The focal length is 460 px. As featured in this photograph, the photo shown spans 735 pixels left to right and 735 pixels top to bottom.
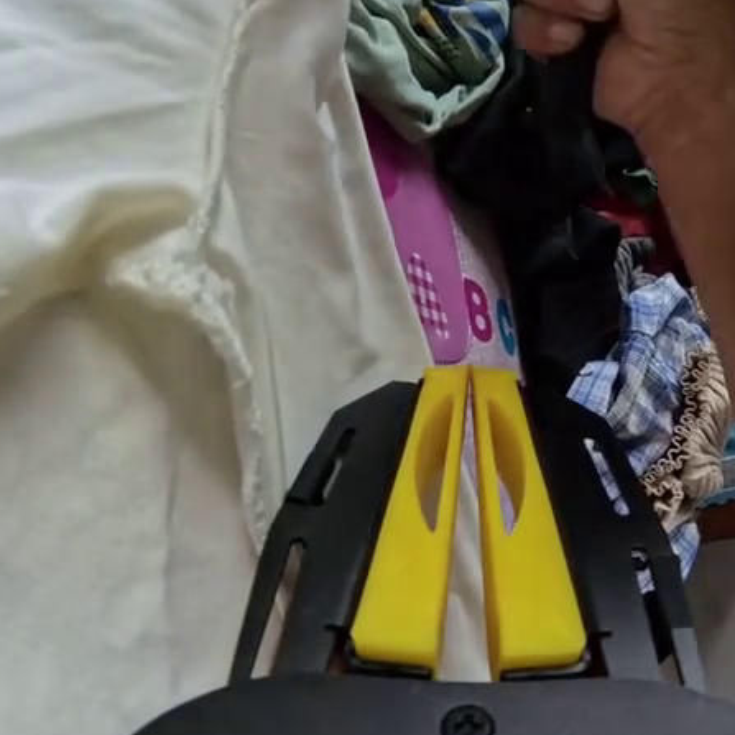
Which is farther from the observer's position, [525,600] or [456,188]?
[456,188]

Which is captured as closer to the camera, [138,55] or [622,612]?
[622,612]

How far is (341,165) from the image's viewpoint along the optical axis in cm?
20.6

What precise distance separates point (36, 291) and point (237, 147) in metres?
0.09

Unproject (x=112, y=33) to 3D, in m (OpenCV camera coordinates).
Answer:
(-0.086, -0.104, 0.115)

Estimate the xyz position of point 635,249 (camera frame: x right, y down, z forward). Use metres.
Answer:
(0.494, -0.227, 0.754)

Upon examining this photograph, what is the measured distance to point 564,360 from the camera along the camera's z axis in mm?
505

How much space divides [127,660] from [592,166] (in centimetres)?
49.2

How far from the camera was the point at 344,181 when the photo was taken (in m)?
0.21

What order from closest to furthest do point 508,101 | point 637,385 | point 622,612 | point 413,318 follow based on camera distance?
point 622,612 → point 413,318 → point 508,101 → point 637,385

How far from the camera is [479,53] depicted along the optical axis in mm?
353

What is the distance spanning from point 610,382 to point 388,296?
0.39 metres

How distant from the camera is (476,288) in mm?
421

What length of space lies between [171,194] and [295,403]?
0.08m

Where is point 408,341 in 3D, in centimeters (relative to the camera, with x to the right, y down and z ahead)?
(2.0, -1.3, 23.1)

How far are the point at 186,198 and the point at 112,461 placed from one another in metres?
0.08

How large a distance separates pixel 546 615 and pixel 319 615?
35 millimetres

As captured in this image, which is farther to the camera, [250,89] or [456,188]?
[456,188]

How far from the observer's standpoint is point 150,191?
0.407ft

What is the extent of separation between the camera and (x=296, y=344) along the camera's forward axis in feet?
0.56

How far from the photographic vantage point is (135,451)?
0.11 metres

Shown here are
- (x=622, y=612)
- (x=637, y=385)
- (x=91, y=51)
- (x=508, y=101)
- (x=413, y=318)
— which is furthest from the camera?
(x=637, y=385)

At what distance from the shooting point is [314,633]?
0.210ft
